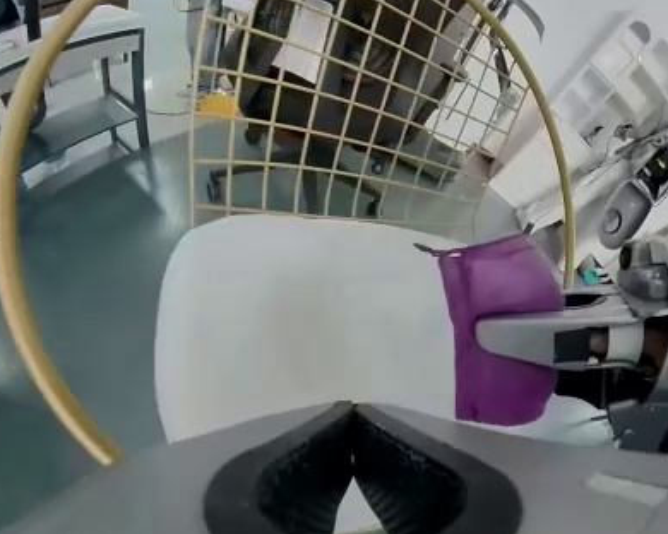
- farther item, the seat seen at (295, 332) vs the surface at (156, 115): The surface at (156, 115)
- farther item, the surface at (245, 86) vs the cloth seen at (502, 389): The surface at (245, 86)
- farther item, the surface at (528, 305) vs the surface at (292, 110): The surface at (292, 110)
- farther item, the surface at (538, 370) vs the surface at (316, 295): The surface at (316, 295)
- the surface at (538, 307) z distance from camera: 0.14m
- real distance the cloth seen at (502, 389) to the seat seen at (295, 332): 0.16m
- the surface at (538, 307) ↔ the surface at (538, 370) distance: 0.04m
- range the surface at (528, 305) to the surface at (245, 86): 0.64m
